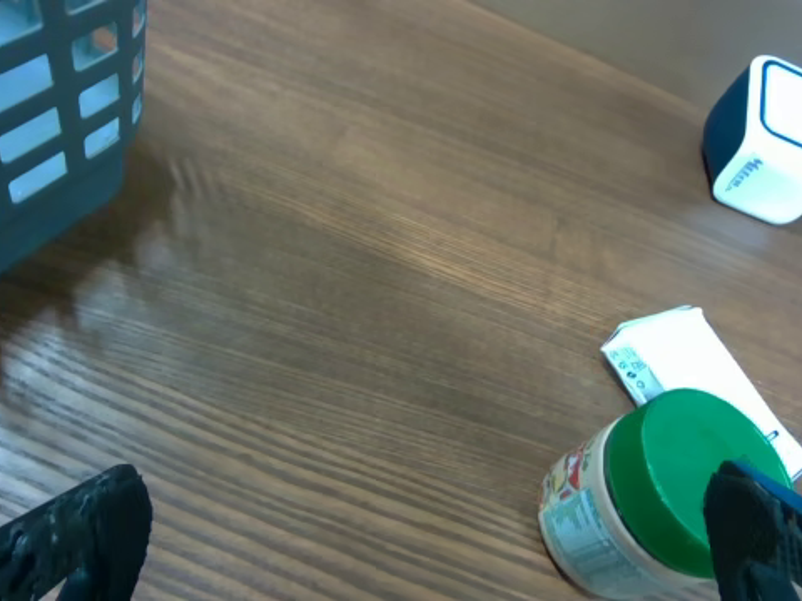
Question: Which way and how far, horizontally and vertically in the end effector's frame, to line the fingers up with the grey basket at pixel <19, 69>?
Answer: left: 13.6 centimeters; up: 6.3 centimeters

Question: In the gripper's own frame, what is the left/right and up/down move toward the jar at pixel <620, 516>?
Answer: right: 7.1 centimeters; down: 8.7 centimeters

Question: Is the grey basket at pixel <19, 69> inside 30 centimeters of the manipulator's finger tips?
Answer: yes

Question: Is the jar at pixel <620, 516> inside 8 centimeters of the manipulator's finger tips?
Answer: no

